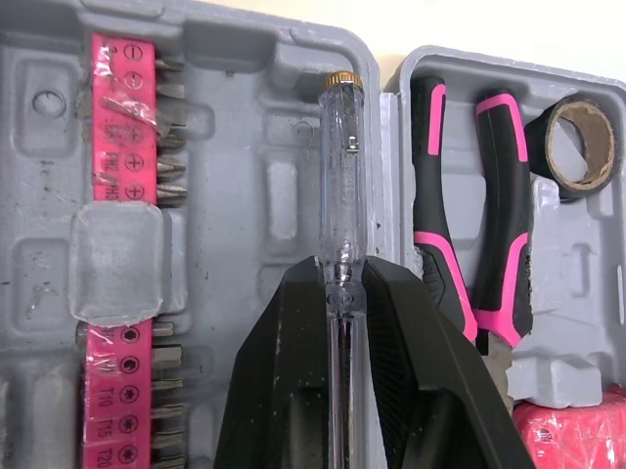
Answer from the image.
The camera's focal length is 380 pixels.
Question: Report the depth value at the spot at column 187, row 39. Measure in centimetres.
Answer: It's roughly 11.0 centimetres from the lens.

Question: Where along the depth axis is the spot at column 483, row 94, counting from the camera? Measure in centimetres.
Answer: Roughly 14.8 centimetres from the viewpoint.

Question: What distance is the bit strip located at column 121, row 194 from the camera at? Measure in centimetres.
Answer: I'd estimate 10.2 centimetres.

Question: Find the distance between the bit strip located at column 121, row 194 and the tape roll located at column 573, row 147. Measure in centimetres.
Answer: My estimate is 17.8 centimetres.

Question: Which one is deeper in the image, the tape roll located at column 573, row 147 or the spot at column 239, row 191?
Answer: The more distant is the tape roll located at column 573, row 147.

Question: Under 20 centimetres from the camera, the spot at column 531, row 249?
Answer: yep

